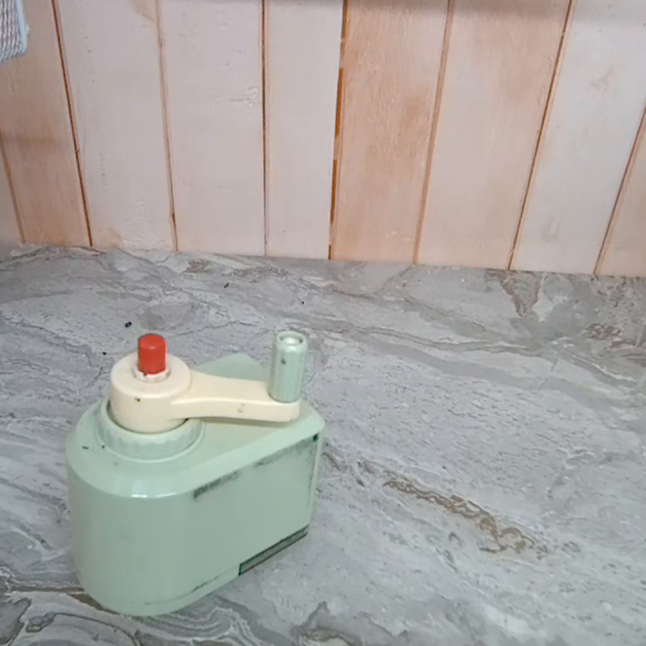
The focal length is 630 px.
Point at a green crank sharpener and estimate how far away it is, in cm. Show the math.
Location: (196, 445)
Edge pixels: (66, 477), (317, 470)
Apparent size = √((317 - 66)² + (477 - 470)²) = 251 px
Real size ≈ 8.6 cm
Depth = focal length × real size / apparent size = 630 × 8.6 / 251 = 21.6 cm
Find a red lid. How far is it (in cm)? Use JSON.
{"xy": [152, 348], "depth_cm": 19.5}
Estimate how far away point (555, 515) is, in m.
0.27
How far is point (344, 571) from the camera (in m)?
0.25
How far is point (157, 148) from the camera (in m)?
0.42
